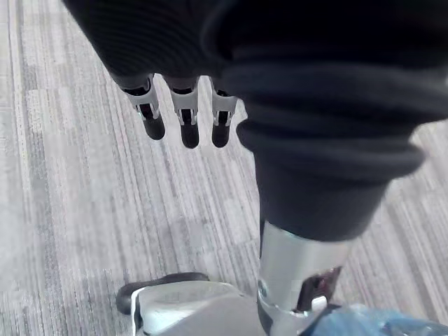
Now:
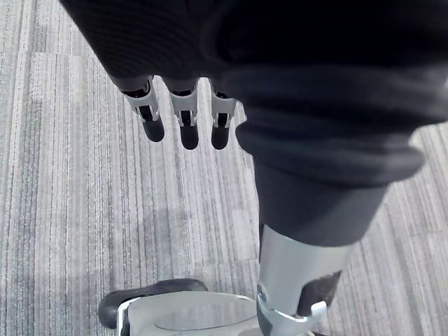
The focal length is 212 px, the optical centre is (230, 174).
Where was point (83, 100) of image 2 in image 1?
[77, 125]
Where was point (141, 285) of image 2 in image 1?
[151, 277]
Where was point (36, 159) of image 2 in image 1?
[46, 183]
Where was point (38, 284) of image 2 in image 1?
[64, 287]
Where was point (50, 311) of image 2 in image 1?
[77, 308]
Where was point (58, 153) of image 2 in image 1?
[63, 175]
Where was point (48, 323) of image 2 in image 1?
[78, 318]
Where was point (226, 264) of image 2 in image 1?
[224, 249]
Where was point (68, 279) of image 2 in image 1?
[89, 280]
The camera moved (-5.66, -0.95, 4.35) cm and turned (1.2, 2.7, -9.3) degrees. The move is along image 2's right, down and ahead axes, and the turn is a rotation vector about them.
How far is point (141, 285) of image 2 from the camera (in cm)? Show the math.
Same point in image 1: (151, 277)
Lens distortion: small
With the camera's turn undone = (151, 277) rotated by (-1.2, -2.7, 9.3) degrees = (122, 269)
Shift in x = 122 - 141 = -19 px
Pixels from centre = 122 - 230 = -108 px
Depth = (focal length * move right - pixels from centre * move ahead) / shift = (212 * (-5.66) - (-108) * 4.35) / (-19) = (-1199.92 - (-469.8)) / (-19) = -730.12 / (-19) = 38.4 cm
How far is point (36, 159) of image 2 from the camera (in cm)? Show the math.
Same point in image 1: (46, 183)
Lens distortion: small
With the camera's turn undone = (46, 183) rotated by (-1.2, -2.7, 9.3) degrees = (28, 156)
Shift in x = 28 - 36 = -8 px, too small to triangulate
Estimated depth: about 39.0 cm
